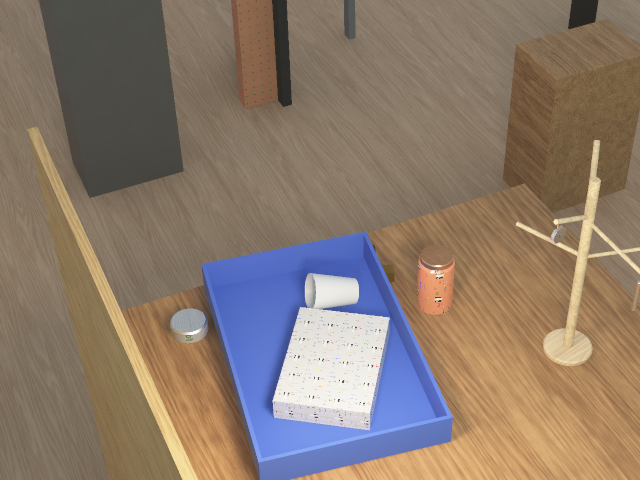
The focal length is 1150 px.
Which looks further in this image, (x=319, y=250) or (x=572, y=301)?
(x=319, y=250)

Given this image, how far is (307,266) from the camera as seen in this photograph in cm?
275.5

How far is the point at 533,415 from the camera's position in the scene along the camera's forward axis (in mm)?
2404

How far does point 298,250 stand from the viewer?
2.715 meters

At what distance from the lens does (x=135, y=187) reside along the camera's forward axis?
13.932ft

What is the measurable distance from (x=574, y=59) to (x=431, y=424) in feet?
6.065

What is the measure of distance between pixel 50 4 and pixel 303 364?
71.04 inches

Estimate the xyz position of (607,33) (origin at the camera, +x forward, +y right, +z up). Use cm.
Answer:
(387.5, 97.0, 69.7)

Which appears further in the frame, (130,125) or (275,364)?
(130,125)

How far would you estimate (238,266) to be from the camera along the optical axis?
2697mm

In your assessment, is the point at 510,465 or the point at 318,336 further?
the point at 318,336

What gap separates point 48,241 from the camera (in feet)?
13.214

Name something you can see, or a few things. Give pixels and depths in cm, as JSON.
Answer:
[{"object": "can", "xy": [189, 326], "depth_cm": 257.9}, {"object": "cup", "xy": [330, 291], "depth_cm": 256.9}]

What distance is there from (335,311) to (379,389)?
213 millimetres

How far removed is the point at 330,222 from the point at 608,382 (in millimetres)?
1740

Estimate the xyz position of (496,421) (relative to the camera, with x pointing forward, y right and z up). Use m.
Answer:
(2.394, 0.368, -0.378)

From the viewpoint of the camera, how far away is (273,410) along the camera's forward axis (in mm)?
2394

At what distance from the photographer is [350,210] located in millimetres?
4113
